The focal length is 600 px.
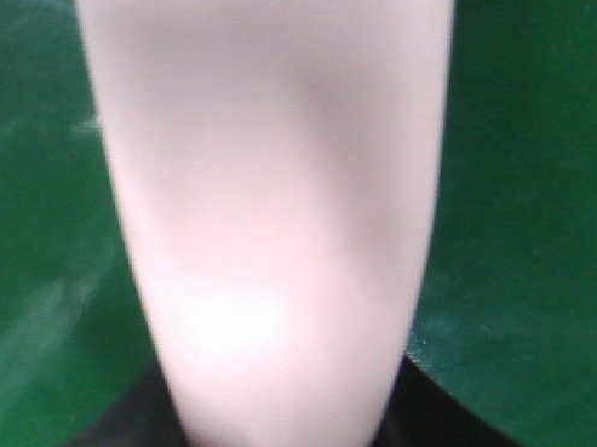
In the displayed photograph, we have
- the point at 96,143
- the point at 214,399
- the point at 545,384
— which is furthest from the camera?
the point at 545,384

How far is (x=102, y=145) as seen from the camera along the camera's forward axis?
0.130 metres

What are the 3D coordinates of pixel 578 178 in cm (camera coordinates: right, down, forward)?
(5.9, -1.0, 13.0)

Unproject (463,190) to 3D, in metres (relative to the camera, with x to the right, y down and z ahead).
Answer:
(0.036, -0.007, 0.132)

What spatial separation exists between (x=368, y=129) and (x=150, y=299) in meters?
0.037

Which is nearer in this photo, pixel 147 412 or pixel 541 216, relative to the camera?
pixel 147 412

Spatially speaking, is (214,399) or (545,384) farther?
(545,384)

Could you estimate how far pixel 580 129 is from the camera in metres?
0.126

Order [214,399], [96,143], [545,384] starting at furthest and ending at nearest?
1. [545,384]
2. [96,143]
3. [214,399]

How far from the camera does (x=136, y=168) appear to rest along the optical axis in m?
0.072

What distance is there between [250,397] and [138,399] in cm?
1.6

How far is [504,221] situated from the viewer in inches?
5.33

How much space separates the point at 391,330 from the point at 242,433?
38 millimetres

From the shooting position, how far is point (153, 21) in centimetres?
6.6

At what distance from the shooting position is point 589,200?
13.2 centimetres

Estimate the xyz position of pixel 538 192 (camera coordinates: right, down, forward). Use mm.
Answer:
(52, -7, 132)

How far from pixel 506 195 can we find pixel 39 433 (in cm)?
13.8

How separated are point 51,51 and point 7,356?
0.083 metres

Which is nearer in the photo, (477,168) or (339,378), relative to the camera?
(339,378)

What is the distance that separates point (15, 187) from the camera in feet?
0.444

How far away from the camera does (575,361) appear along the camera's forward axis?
15.1 cm

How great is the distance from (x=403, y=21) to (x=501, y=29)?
0.053m

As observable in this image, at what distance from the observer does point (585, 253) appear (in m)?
0.138
